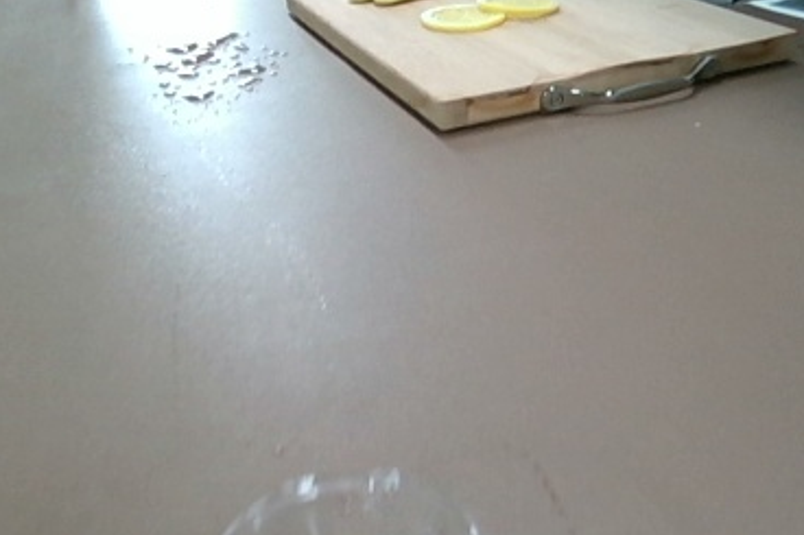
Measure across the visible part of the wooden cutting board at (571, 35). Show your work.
Physical size ~ 26.0 cm
Edge pixels: (350, 59), (748, 17)
Size in the image = sqrt((748 - 350)**2 + (59 - 17)**2) = 400 px
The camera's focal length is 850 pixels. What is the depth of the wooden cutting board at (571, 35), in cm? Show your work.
Depth = focal length * physical size / size in the image = 850 * 26.0 / 400 = 55.2 cm
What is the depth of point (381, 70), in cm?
52.1
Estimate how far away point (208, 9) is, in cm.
74.7
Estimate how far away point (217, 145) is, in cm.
47.1
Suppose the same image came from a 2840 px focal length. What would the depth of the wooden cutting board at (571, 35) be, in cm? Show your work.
Depth = focal length * physical size / size in the image = 2840 * 26.0 / 400 = 184.6 cm
